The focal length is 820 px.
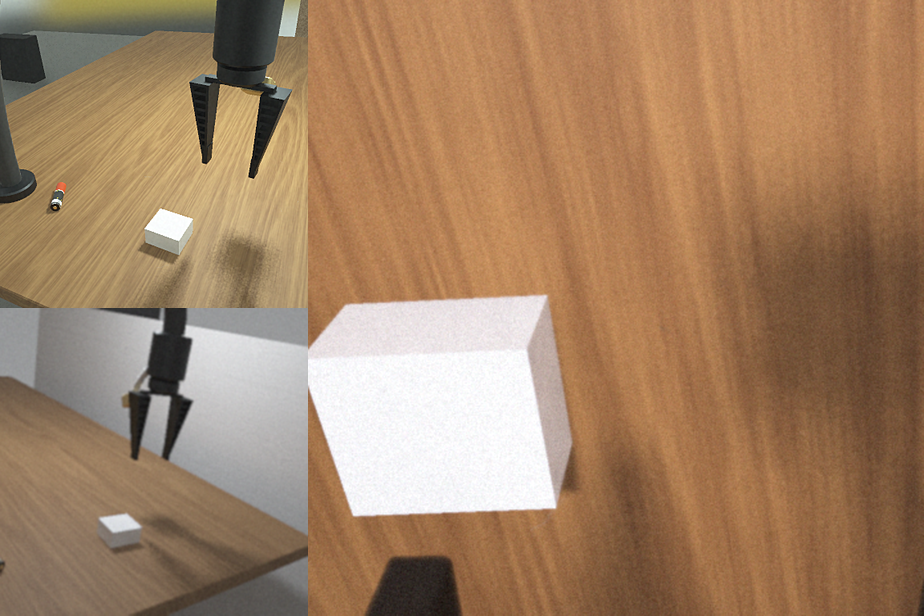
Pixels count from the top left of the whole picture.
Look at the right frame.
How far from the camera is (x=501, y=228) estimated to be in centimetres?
22.6

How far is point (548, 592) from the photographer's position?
0.292 m

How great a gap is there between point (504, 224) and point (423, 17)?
55 mm

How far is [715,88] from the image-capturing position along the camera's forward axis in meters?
0.202

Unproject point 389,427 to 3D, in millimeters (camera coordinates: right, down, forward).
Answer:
(-60, 32, 225)

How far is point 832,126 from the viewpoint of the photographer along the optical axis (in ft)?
0.665

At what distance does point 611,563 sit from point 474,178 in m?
0.141

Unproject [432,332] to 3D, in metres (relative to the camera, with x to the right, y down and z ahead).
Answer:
(-0.048, 0.006, 0.223)

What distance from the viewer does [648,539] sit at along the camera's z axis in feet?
0.904

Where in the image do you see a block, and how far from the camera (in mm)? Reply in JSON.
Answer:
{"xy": [443, 404], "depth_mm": 220}

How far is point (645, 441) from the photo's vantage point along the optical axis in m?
0.256

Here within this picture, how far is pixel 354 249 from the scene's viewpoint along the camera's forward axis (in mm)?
234

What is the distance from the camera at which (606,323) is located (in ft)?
0.779
